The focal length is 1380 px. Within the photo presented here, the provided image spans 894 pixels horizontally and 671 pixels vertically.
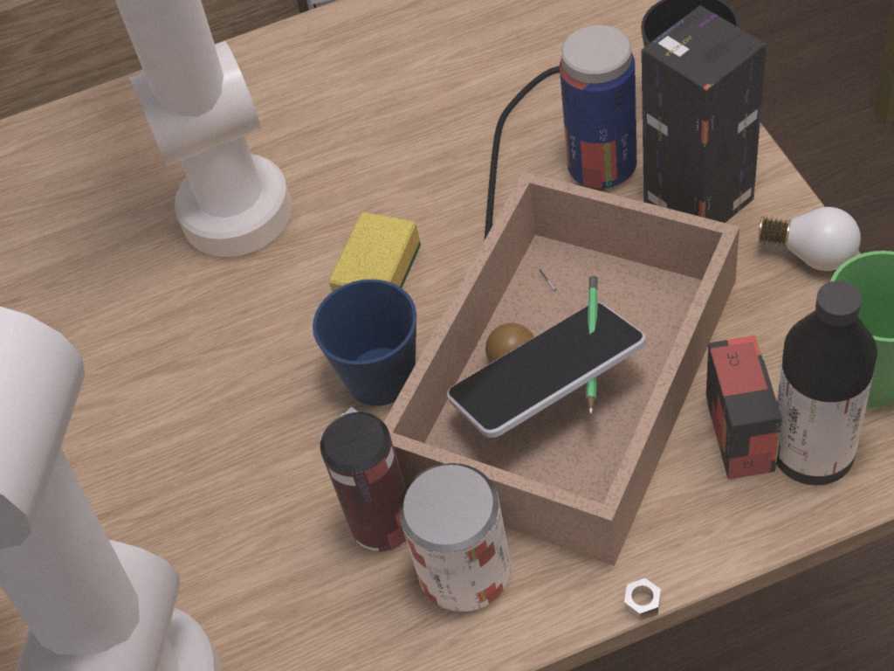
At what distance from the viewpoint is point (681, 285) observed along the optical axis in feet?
4.050

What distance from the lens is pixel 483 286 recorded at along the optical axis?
1.196m

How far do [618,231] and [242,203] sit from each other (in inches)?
13.92

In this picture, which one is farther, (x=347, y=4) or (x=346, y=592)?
(x=347, y=4)

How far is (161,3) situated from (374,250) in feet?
1.021

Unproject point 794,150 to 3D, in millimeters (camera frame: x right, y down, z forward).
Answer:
(592, -315, 2359)

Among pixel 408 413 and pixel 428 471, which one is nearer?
pixel 428 471

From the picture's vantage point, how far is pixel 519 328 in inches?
46.32

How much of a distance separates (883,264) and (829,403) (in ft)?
0.511

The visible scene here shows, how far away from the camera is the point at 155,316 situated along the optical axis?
1.293 meters

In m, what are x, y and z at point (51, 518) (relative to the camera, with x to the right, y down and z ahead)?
(-0.227, 0.105, 0.795)

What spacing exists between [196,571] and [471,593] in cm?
23.6

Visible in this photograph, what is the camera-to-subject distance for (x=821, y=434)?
3.426 feet

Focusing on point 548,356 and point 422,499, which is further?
point 548,356

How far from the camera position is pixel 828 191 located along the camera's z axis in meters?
2.298

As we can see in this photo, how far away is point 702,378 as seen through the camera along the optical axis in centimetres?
117.8

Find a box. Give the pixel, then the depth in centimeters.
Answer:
(742,407), 106.1 centimeters

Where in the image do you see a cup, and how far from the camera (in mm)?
(368, 335), 1222 mm

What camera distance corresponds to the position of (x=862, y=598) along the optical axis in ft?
6.159
